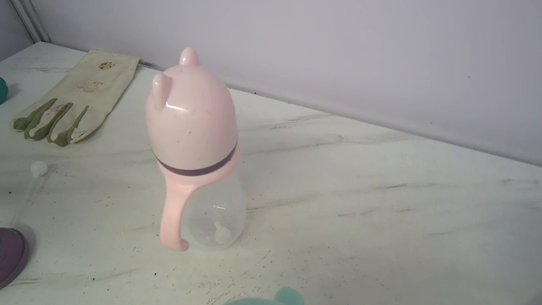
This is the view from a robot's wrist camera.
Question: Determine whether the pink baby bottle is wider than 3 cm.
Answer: yes

